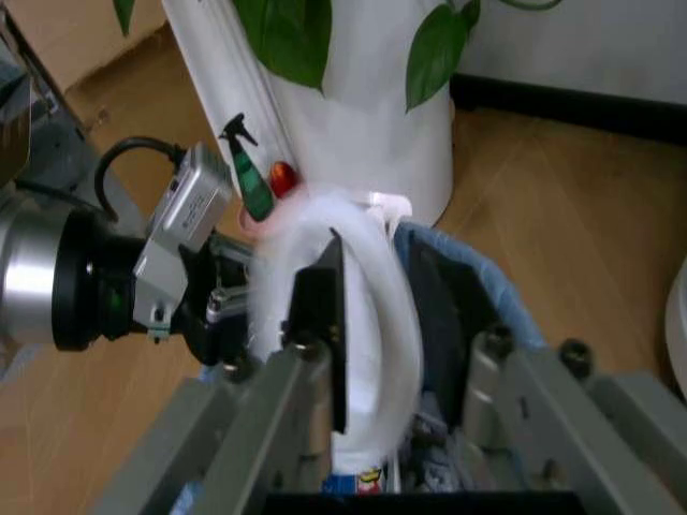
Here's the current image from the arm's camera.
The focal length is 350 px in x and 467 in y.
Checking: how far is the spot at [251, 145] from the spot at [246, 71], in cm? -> 14.3 centimetres.
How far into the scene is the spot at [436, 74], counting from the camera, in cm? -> 42.4 centimetres.
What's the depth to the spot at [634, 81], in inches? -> 27.5 inches.
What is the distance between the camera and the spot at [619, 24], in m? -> 0.676 metres.
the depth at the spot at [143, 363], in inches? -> 33.4 inches.
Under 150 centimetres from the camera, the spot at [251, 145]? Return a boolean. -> True
